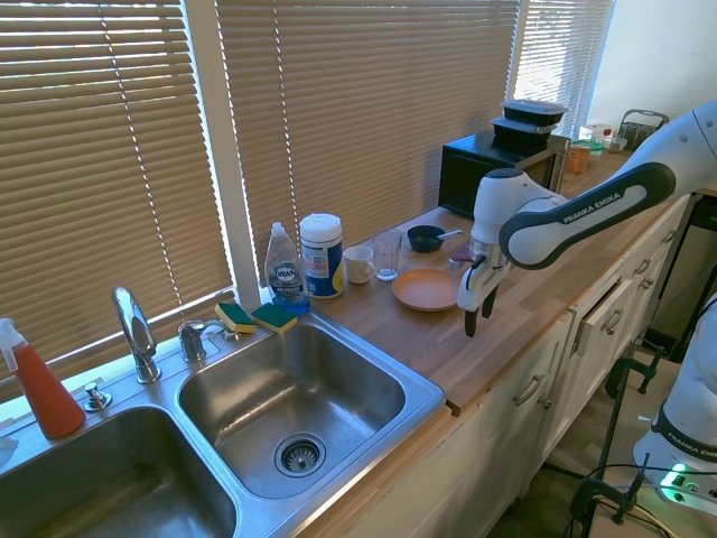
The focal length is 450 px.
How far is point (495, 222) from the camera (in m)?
0.83
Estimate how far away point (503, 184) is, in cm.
79.5
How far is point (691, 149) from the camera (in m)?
0.61
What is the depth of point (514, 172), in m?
0.81
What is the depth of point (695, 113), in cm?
62.0
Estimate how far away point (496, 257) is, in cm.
86.0
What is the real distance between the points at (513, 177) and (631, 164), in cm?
18.8
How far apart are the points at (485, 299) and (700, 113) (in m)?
0.52
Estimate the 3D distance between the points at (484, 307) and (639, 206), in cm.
42.7
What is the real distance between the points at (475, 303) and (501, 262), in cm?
9.3
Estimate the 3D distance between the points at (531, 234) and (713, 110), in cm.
27.9
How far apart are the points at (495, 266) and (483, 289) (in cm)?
5.3
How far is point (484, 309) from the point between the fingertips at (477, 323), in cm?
4.1
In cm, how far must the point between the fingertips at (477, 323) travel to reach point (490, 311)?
4.3
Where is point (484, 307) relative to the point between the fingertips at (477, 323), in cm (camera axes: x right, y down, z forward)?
2.1, -3.3, 2.0
